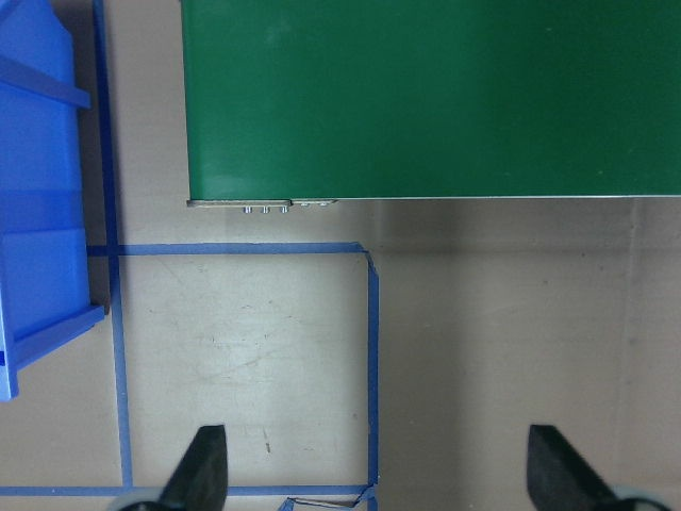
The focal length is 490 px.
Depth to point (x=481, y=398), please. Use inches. About 19in.
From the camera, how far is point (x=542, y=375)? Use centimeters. About 47cm.
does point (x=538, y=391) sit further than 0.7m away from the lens No.
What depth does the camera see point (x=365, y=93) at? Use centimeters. About 37cm.
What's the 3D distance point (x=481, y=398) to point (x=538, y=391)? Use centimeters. About 6cm.
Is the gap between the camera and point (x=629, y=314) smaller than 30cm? No.
